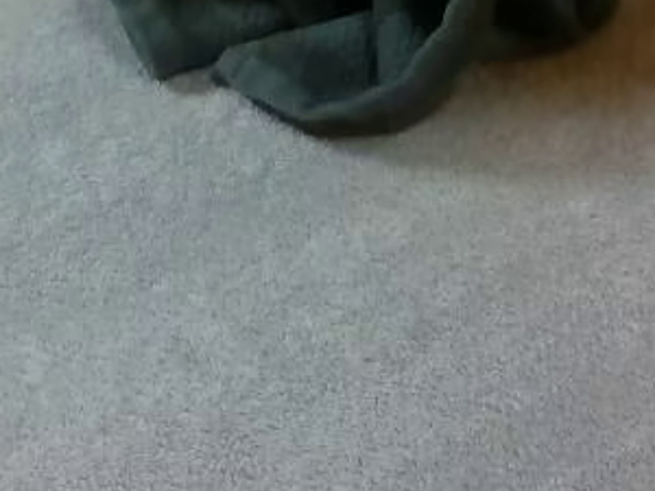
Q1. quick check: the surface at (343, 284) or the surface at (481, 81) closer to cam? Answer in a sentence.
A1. The surface at (343, 284) is closest.

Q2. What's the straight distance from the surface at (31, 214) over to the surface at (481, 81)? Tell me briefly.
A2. Approximately 213 mm.

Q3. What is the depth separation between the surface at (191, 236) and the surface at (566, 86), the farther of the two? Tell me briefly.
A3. 83 mm farther.

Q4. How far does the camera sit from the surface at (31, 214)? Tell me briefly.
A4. Approximately 529 mm.

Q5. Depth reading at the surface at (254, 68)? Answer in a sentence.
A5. Its depth is about 580 mm.

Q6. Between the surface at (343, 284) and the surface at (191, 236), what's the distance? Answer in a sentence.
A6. My estimate is 65 mm.

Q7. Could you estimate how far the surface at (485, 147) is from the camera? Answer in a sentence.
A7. That's 575 mm.

